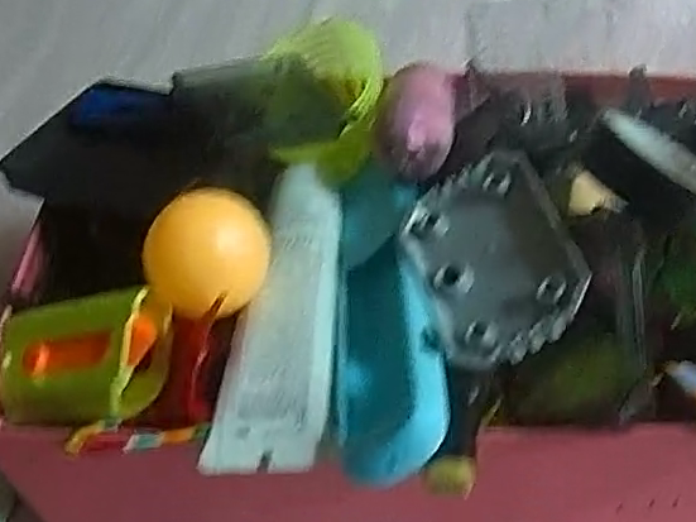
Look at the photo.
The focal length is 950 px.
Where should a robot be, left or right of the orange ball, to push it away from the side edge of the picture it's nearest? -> Left
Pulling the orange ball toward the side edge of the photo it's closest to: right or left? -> Left
